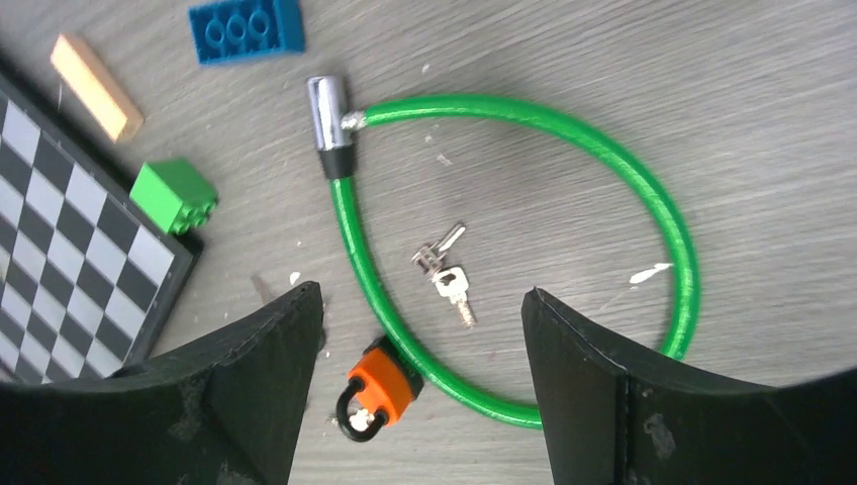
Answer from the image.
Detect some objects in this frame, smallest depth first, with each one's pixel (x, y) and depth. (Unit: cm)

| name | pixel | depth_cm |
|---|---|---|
| green cable lock | [334, 124] | 24.8 |
| blue toy brick | [227, 30] | 24.8 |
| orange padlock | [382, 382] | 26.8 |
| small silver key | [429, 258] | 26.9 |
| small silver key | [452, 283] | 26.9 |
| green toy block | [172, 193] | 28.7 |
| wooden block | [85, 73] | 30.5 |
| black and white checkerboard | [90, 284] | 36.4 |

